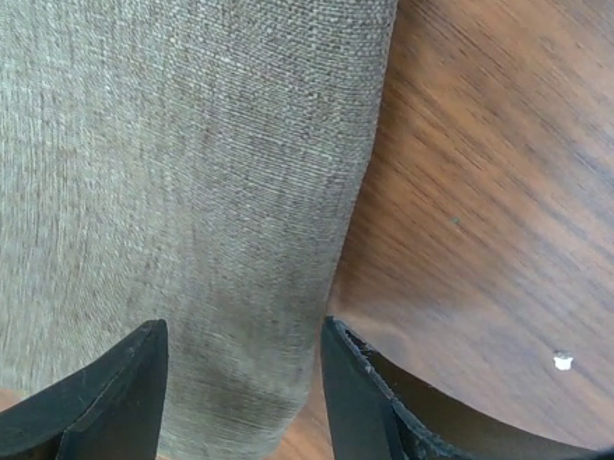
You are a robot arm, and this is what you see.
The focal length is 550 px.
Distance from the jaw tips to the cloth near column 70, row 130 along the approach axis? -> 1.5 in along the approach axis.
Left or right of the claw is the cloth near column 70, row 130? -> Left for the cloth near column 70, row 130.
